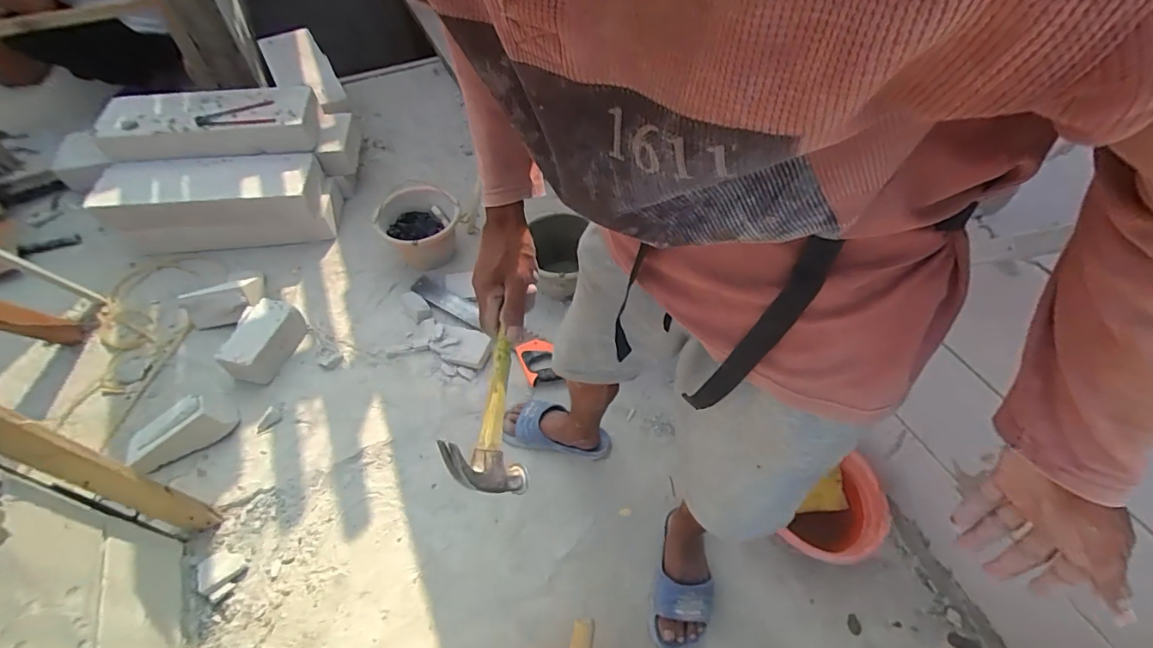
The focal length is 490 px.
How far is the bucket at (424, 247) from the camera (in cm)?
146.3
